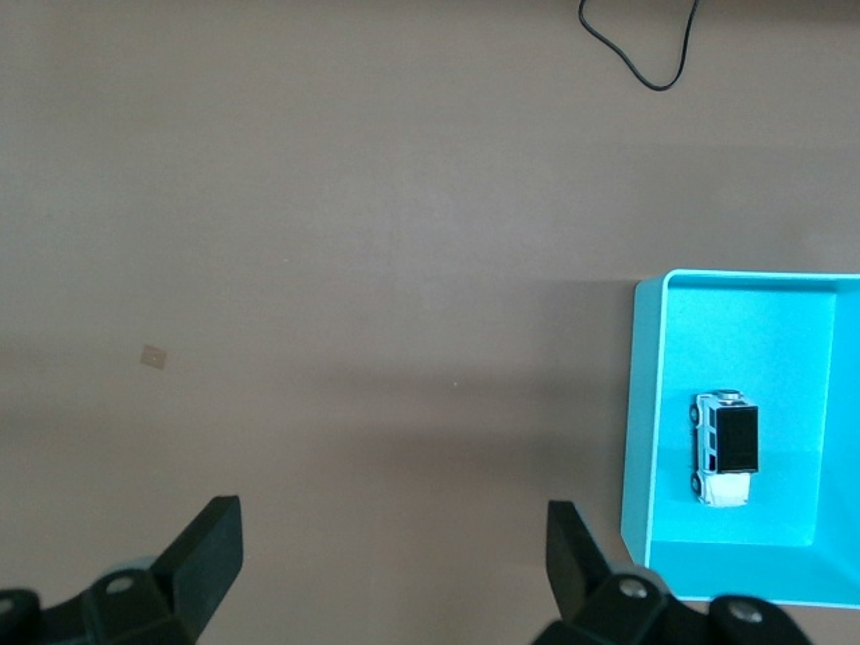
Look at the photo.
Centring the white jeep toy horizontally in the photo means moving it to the left.
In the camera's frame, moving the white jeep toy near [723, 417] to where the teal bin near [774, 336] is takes 3.3 in to the right, 3.2 in up and 1.8 in forward.
